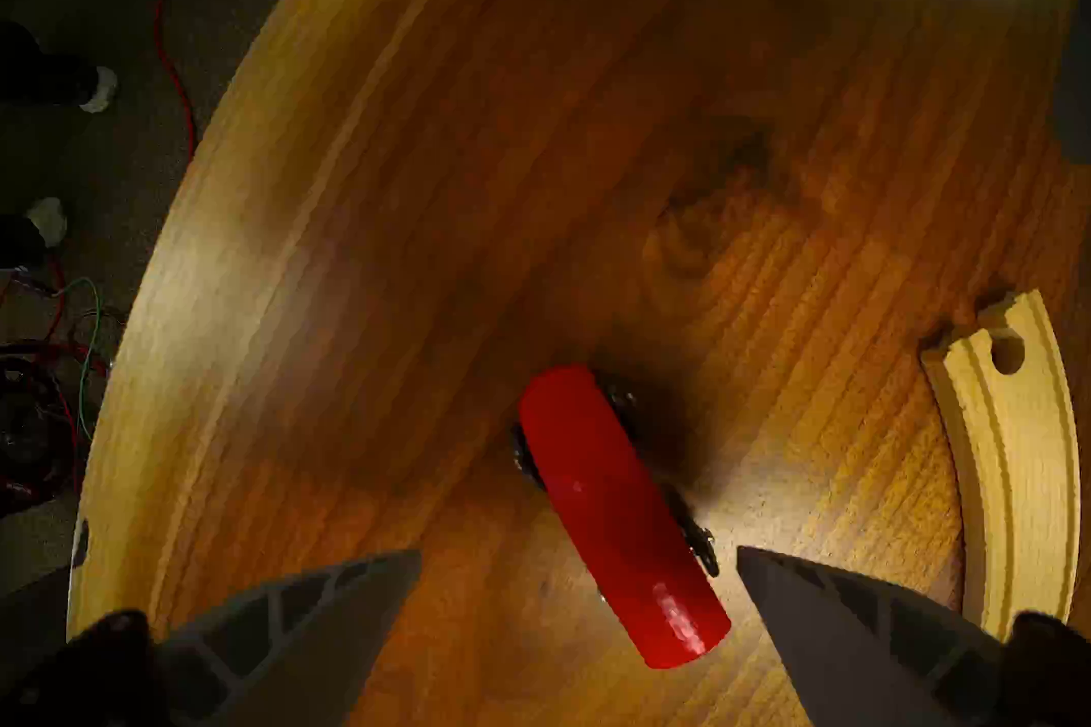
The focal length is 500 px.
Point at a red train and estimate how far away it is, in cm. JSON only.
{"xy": [616, 522], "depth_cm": 10.4}
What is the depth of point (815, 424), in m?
0.136
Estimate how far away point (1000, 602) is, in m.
0.133
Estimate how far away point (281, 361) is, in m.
0.135
